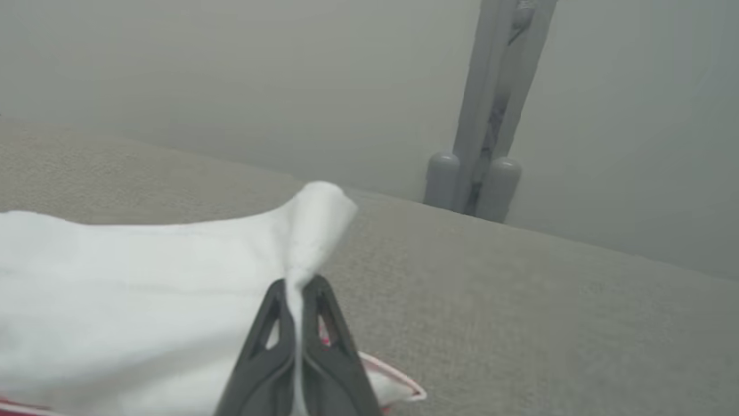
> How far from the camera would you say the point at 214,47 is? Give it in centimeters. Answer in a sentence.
The distance between the lens and the point at 214,47 is 59.8 cm.
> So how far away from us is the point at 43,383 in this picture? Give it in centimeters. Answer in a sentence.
The camera sees the point at 43,383 at a depth of 9.4 cm.
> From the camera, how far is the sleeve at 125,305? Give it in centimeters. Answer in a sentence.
In camera coordinates, the sleeve at 125,305 has a depth of 10.3 cm.
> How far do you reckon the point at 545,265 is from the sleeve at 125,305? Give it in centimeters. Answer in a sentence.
The point at 545,265 and the sleeve at 125,305 sit about 26.2 cm from each other.
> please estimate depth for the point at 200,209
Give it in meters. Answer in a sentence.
Measured from the camera, the point at 200,209 is 0.312 m away.
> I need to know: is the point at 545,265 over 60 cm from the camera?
no
